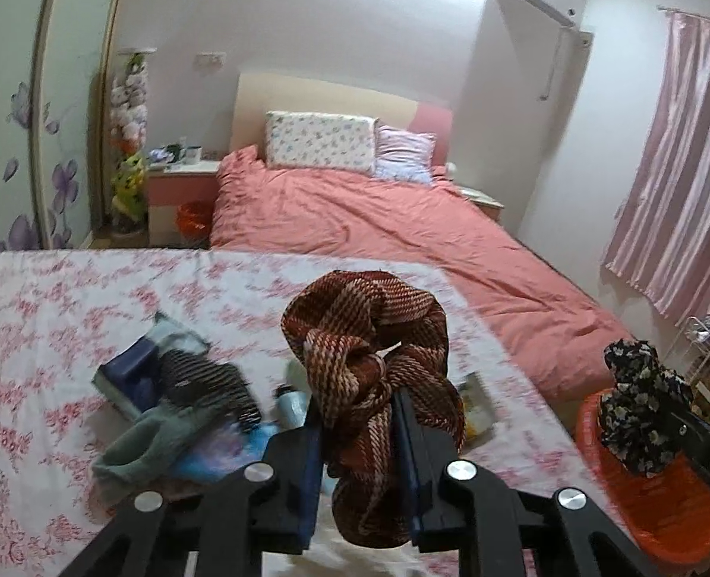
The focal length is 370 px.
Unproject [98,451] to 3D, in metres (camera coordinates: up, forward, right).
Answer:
(-0.111, 0.194, -0.184)

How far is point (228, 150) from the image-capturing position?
210.8 cm

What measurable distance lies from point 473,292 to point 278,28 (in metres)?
1.938

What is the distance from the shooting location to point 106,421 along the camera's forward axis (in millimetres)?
217

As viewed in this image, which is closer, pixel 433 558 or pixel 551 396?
pixel 433 558

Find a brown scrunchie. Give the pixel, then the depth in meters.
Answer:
[372, 344], 0.120 meters

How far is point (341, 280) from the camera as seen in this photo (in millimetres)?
119

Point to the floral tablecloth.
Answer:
(7,344)

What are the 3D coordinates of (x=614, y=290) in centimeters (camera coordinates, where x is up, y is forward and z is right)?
(2.6, 227.2, 196.2)

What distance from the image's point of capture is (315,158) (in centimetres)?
201.2

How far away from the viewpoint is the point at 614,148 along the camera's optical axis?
2186mm

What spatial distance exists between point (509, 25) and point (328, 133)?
1.766 meters

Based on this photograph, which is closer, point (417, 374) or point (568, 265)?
point (417, 374)

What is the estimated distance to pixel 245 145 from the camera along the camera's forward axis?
203.0 centimetres

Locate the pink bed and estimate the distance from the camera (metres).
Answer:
(393, 225), 1.515 metres

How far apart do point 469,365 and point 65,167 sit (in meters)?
1.996

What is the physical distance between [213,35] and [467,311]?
2219 millimetres

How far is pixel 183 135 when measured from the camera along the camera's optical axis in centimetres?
196.6

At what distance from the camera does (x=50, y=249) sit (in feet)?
4.198
